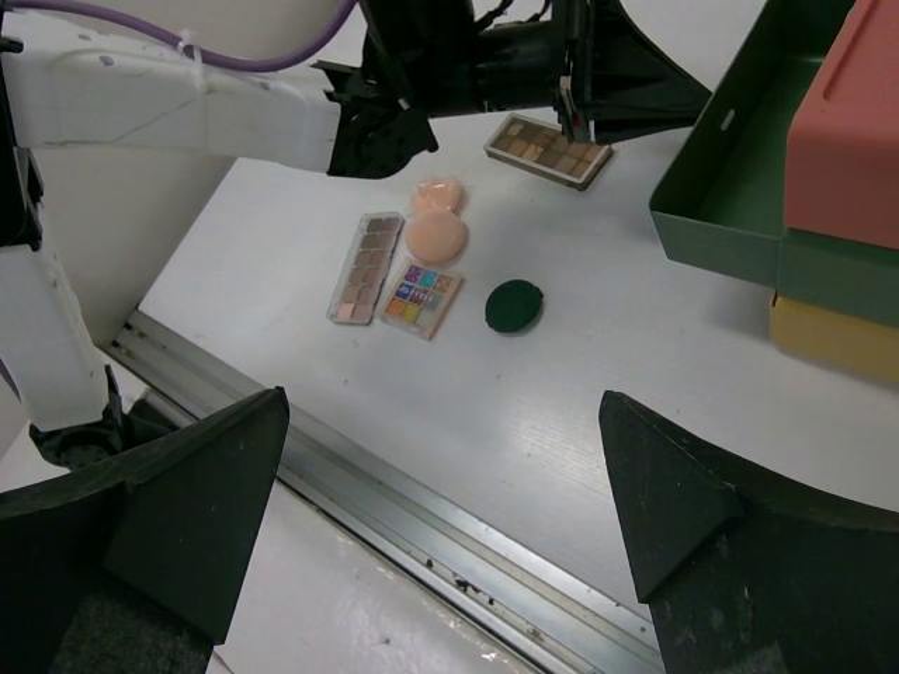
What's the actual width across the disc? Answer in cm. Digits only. 5.3
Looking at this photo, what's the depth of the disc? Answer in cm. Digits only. 48.5
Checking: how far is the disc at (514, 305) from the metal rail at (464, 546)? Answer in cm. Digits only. 20.4
